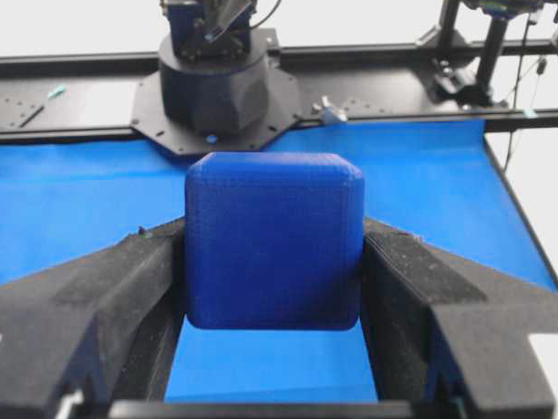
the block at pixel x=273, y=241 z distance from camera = 5.4 inches
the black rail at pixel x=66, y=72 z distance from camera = 29.8 inches
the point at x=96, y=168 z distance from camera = 24.6 inches
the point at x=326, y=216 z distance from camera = 5.4 inches
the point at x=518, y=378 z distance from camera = 3.5 inches
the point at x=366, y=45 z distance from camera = 31.2 inches
